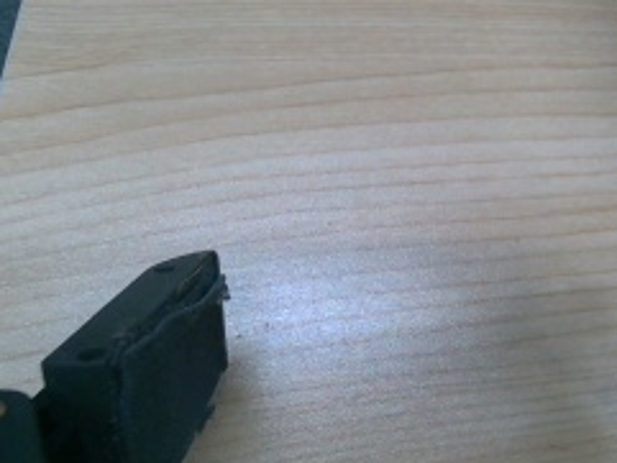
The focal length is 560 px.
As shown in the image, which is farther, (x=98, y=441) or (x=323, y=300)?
(x=323, y=300)

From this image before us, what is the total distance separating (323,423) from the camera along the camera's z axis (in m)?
0.108

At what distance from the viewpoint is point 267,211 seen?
0.132m

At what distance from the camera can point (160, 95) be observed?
0.491 feet

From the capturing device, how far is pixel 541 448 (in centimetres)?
10.4

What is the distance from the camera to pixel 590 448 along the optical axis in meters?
0.104

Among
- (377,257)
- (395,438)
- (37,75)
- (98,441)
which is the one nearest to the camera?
(98,441)

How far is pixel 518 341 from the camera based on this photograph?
0.115 metres

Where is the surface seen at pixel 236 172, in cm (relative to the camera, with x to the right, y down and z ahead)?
(-1.7, -1.4, 13.8)

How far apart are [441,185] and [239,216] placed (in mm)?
50

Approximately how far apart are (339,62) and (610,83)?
7.9 cm

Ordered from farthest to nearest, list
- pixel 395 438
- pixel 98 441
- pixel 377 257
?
1. pixel 377 257
2. pixel 395 438
3. pixel 98 441

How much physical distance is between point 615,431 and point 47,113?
15.0cm

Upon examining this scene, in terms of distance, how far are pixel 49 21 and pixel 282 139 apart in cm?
7.5

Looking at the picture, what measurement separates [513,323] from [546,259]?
0.064ft

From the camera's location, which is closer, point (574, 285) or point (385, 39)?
point (574, 285)

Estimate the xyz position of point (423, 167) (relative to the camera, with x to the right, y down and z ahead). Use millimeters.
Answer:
(29, -16, 139)

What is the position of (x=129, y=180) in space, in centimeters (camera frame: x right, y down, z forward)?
(-4.1, -1.2, 13.6)

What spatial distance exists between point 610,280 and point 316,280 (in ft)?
0.227

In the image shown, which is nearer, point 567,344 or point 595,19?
point 567,344

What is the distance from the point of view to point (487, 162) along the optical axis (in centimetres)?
13.9

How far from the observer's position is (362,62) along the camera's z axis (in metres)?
0.156

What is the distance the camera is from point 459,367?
0.370 ft
